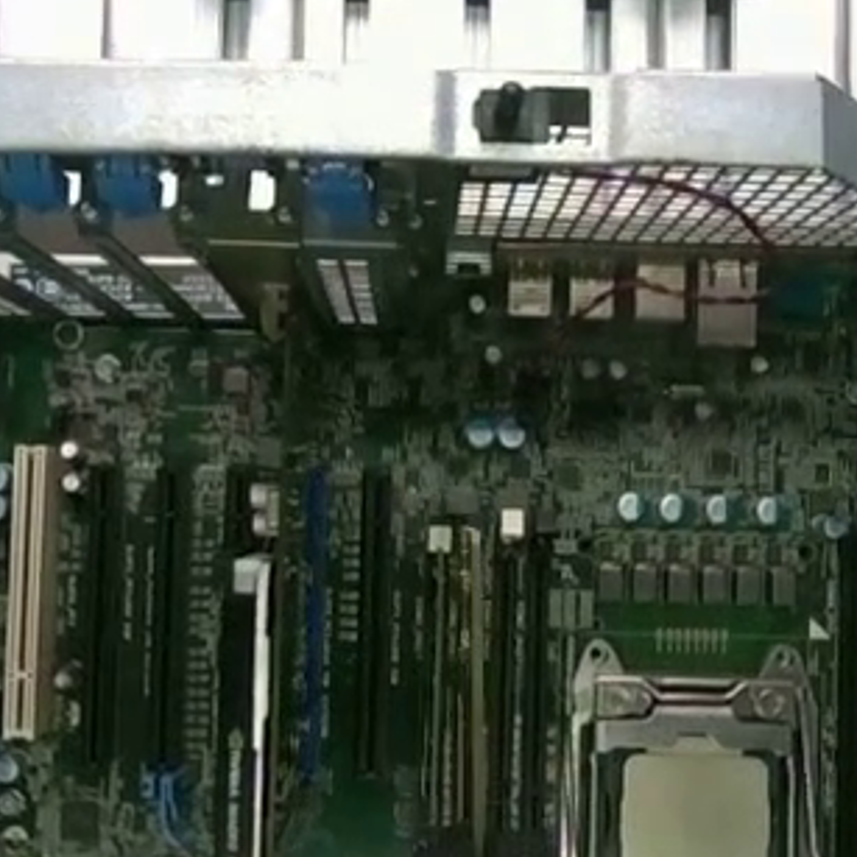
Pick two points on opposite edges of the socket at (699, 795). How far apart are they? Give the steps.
Real span ≈ 7.3 cm
Edges: (568, 795), (816, 795)
Span in pixels = 816 - 568 = 248 px
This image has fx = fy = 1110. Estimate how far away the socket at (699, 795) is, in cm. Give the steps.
Distance from the camera = focal length * real span / span in pixels = 1110 * 7.3 / 248 = 32.7 cm
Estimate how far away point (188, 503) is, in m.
0.33
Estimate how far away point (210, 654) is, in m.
0.33
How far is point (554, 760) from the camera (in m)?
0.33
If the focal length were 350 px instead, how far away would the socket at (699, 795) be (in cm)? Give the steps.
Distance from the camera = focal length * real span / span in pixels = 350 * 7.3 / 248 = 10.3 cm
